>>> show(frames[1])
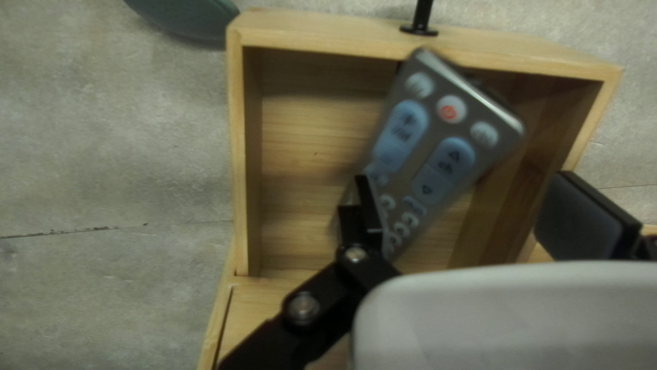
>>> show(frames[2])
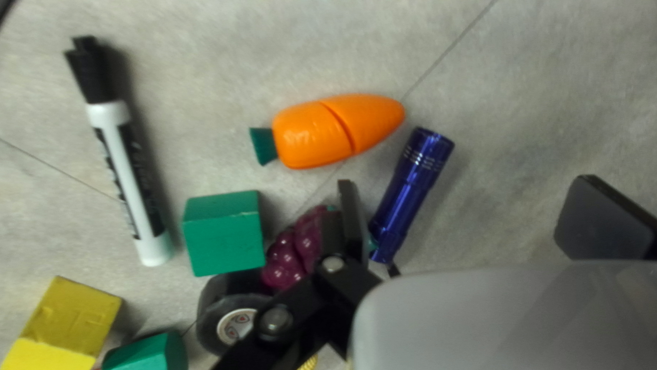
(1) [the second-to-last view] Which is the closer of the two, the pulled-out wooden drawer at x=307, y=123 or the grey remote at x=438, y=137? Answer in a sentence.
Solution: Looking at the pulled-out wooden drawer at x=307, y=123 and the grey remote at x=438, y=137, the camera sits closer to the grey remote.
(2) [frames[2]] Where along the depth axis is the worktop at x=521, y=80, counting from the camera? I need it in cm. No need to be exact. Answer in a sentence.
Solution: Along the camera's viewing axis, the worktop at x=521, y=80 is 22 centimetres out.
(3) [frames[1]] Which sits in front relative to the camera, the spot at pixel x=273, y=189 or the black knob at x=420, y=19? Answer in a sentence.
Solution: Of the spot at pixel x=273, y=189 and the black knob at x=420, y=19, the one in front from the camera's view is the black knob at x=420, y=19.
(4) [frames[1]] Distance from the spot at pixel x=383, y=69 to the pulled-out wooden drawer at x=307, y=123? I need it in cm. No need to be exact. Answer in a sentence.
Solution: Measured in 3D, the distance from the pulled-out wooden drawer at x=307, y=123 to the spot at pixel x=383, y=69 is 5 centimetres.
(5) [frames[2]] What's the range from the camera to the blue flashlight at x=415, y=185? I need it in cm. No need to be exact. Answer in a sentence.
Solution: Measured from the camera, the blue flashlight at x=415, y=185 is 21 centimetres away.
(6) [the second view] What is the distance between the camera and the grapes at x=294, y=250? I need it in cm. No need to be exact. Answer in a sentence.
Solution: The estimated depth of the grapes at x=294, y=250 from the camera is 21 centimetres.
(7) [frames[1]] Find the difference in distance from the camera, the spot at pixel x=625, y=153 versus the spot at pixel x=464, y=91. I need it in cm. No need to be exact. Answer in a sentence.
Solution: The distance from the camera to the spot at pixel x=625, y=153 minus the distance to the spot at pixel x=464, y=91 comes out to 12 centimetres.
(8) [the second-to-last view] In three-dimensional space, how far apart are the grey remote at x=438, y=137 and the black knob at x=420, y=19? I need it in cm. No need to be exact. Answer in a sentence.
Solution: The actual distance between the grey remote at x=438, y=137 and the black knob at x=420, y=19 is close to 5 centimetres.
